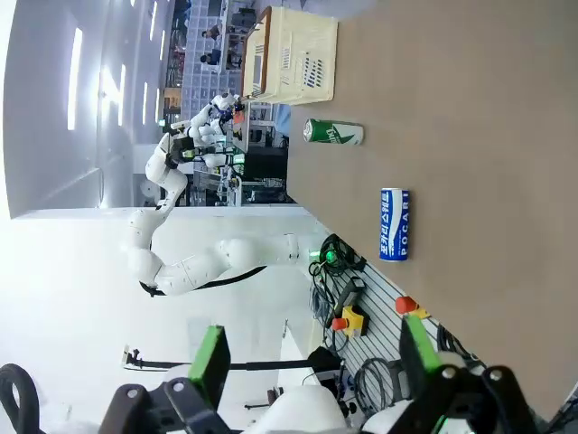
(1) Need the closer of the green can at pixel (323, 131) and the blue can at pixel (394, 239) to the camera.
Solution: the blue can
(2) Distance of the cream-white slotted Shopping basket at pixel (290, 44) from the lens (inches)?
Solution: 30.8 inches
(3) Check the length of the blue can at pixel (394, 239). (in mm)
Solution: 130 millimeters
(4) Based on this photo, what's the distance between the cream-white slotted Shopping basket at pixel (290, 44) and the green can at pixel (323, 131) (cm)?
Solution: 29.2 centimeters
